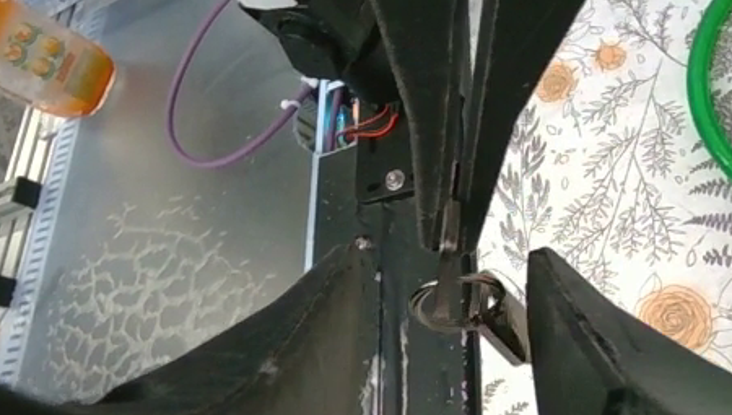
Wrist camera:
<question>Would point (264, 93) be more than 100 centimeters from the camera in this shot?</question>
<answer>Nope</answer>
<question>What is the distance between the camera and point (620, 326)? Tell me briefly.</question>
<answer>The scene depth at point (620, 326) is 9.6 centimeters.</answer>
<question>How far from the camera would you say point (54, 178) is? Tell me briefly.</question>
<answer>The camera sees point (54, 178) at a depth of 78.1 centimeters.</answer>
<question>Need the closer of point (444, 353) and point (667, 308) to the camera. Use a full sentence.</question>
<answer>Between point (667, 308) and point (444, 353), the nearer to the camera turns out to be point (667, 308).</answer>
<question>How far is point (467, 158) from me, looking through this camera? Use a full sentence.</question>
<answer>From the viewpoint of this photo, point (467, 158) is 13.7 centimeters away.</answer>
<question>Say how far point (264, 93) is from point (30, 144). Tell me briefly.</question>
<answer>The estimated distance from point (30, 144) to point (264, 93) is 36.8 centimeters.</answer>
<question>What is the depth value of point (30, 144)? Tell me briefly.</question>
<answer>Point (30, 144) appears at a camera distance of 84.3 centimeters.</answer>
<question>So how far is point (620, 326) from point (667, 308)? Use a full sentence.</question>
<answer>Measured in 3D, the distance from point (620, 326) to point (667, 308) is 29.3 centimeters.</answer>
